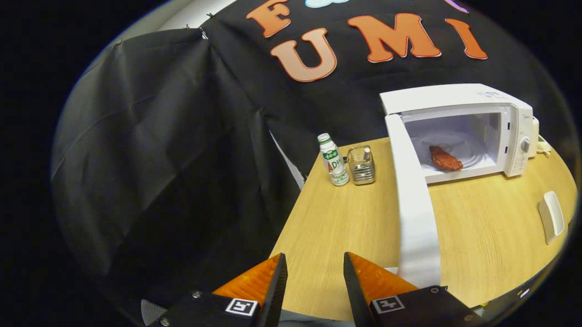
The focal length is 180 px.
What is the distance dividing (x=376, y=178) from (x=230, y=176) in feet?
2.000

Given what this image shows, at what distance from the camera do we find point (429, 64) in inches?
19.38

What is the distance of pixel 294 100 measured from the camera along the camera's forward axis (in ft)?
2.942

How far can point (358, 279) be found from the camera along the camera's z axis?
0.288 ft

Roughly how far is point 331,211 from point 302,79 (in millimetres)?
706

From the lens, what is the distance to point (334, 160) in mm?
544

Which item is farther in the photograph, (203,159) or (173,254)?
(203,159)

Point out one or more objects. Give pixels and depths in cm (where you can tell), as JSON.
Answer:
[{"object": "turntable plate", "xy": [459, 147], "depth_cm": 37.9}, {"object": "small white bottle", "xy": [333, 159], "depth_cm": 54.3}, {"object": "microwave door", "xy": [411, 207]}, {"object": "wooden counter", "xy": [351, 224], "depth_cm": 42.7}, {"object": "clear holder", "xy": [361, 165]}]

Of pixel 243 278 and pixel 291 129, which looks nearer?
pixel 243 278

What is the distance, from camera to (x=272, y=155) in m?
1.044

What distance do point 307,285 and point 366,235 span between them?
197 millimetres

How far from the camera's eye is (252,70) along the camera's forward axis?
843 millimetres

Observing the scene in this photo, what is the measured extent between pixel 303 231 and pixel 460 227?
0.421m

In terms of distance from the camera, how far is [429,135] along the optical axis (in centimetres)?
48.6

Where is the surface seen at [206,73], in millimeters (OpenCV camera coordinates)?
(-418, -505, 711)

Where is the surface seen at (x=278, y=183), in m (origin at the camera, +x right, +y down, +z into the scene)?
(-0.075, 0.134, 1.058)

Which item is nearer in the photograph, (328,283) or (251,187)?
(328,283)

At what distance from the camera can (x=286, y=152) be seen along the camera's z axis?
1.126 m
